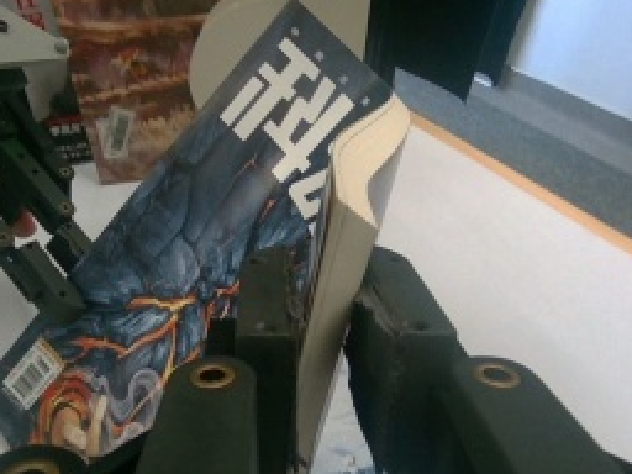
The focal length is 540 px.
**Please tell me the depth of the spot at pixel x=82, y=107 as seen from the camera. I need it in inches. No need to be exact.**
16 inches from the camera.

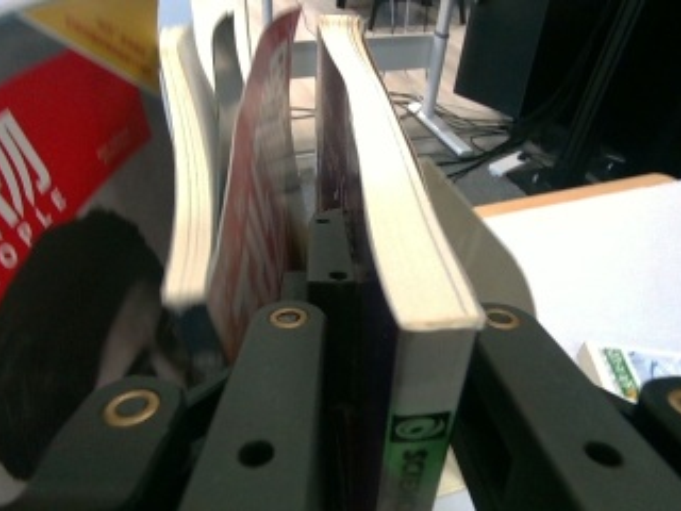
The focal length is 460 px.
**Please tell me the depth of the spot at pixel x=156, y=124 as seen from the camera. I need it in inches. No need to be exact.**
8 inches from the camera.

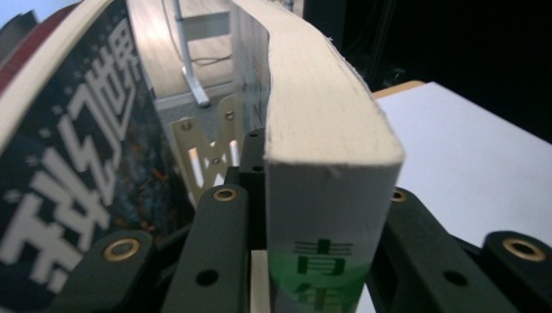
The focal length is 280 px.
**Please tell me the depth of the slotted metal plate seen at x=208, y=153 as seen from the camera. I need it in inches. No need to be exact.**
11 inches from the camera.

